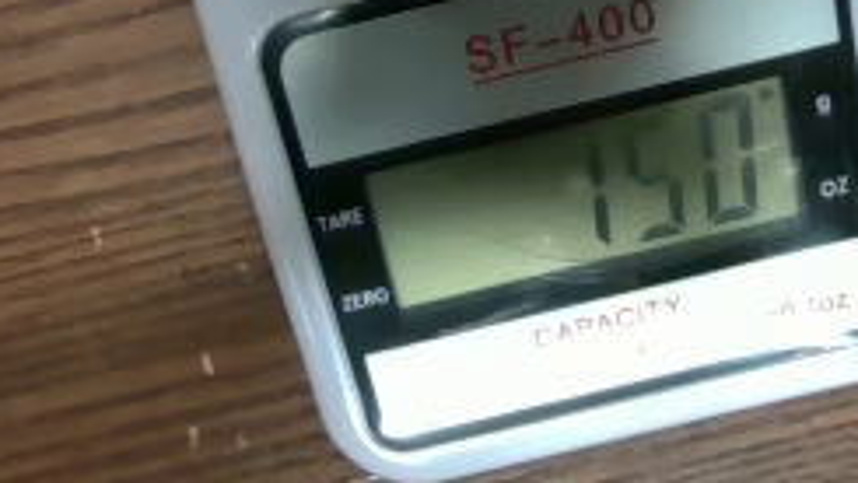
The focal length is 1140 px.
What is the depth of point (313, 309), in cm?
14.2
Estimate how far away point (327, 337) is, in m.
0.143
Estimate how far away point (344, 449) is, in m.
0.148
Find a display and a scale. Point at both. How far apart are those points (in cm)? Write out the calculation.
Display: at (656, 180), depth ≈ 13.9 cm
Scale: at (789, 78), depth ≈ 13.7 cm
Difference across the image ≈ 2.0 cm
Depth difference = 13.9 − 13.7 = 0.2 cm
Straight-line distance = √(difference across the image² + depth difference²) = √(2.0² + 0.2²) = 2.0 cm
